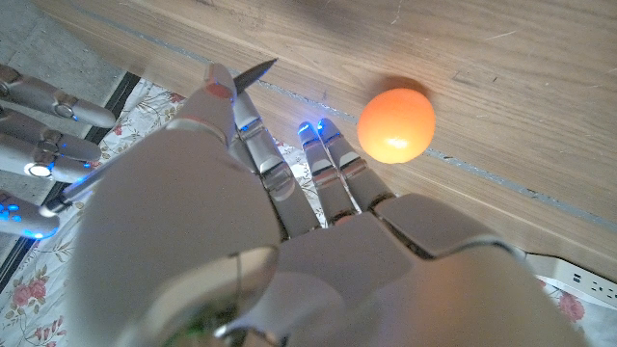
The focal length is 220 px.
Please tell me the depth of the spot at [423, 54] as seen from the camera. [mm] Somewhere near 188 millimetres.
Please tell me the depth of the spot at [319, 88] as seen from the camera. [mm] Somewhere near 303 millimetres.
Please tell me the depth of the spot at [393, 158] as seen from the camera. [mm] Somewhere near 230 millimetres.
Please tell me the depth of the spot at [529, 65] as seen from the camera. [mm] Somewhere near 159 millimetres.
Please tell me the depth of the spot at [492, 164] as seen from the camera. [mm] Somewhere near 280 millimetres.
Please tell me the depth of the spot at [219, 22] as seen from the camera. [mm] Somewhere near 274 millimetres.
